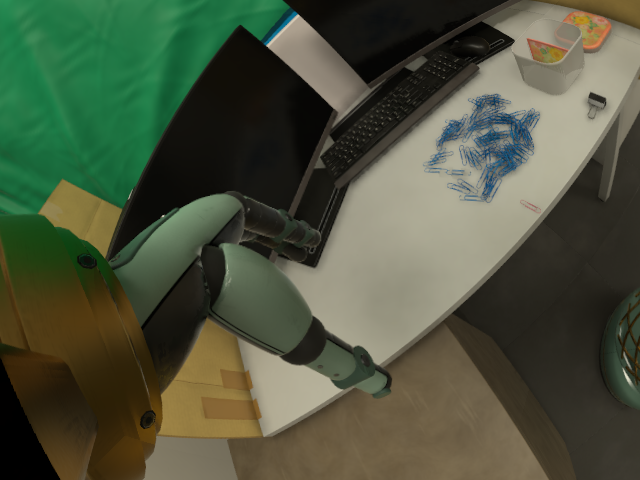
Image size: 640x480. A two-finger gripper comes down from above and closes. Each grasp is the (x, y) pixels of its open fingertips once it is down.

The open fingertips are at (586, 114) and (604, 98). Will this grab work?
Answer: Yes

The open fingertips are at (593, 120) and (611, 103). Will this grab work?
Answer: No

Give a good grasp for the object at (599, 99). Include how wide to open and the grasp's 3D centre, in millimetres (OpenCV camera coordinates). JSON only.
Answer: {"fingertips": [[583, 96], [608, 113]], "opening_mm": 59, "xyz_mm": [462, -227, 286]}

